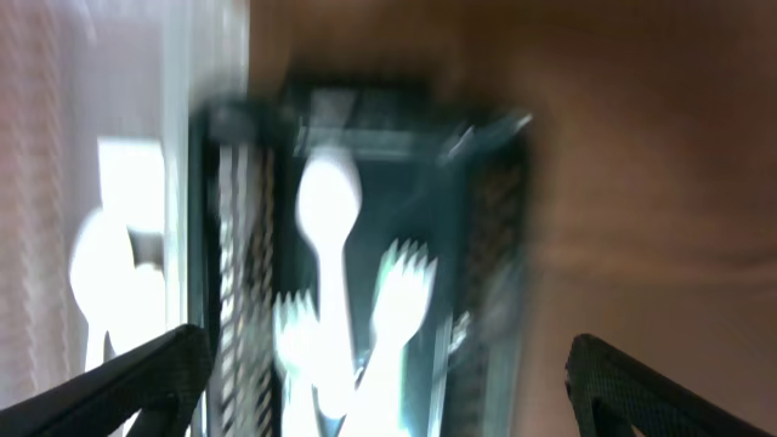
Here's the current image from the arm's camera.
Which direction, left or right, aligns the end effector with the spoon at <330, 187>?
Left.
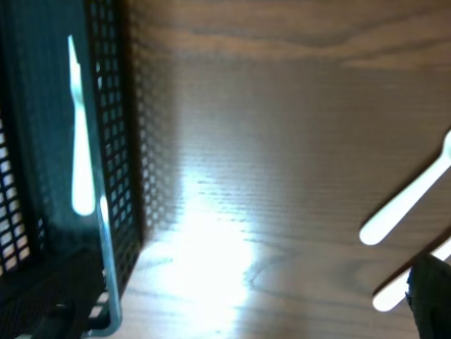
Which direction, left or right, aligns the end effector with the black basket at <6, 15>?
Left.
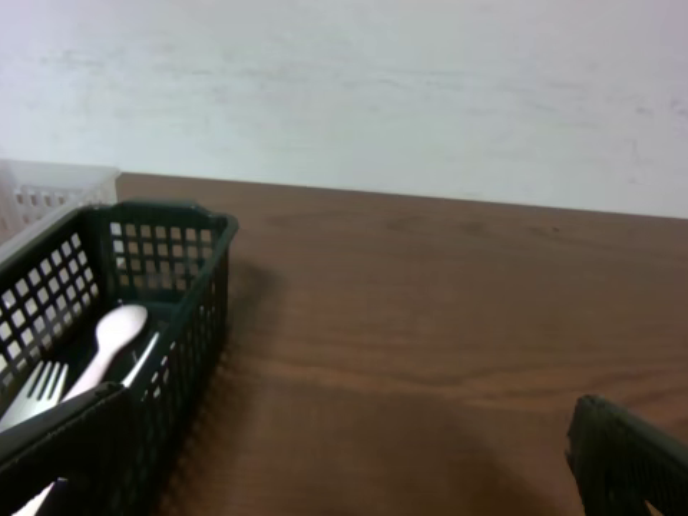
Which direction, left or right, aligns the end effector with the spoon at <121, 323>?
Left.
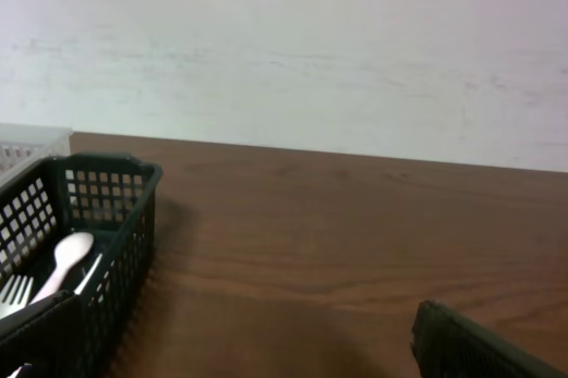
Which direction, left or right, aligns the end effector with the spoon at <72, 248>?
Left.
